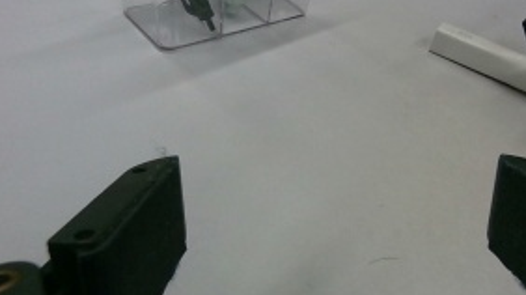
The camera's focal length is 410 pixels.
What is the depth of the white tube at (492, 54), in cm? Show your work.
True span ≈ 2.3 cm
Edge pixels: (484, 73), (497, 44)
Span in the image = sqrt((497 - 484)^2 + (73 - 44)^2) = 32 px
Depth = focal length * true span / span in the image = 410 * 2.3 / 32 = 29.5 cm
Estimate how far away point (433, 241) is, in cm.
19.4
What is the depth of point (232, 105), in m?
0.234
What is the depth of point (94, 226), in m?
0.067
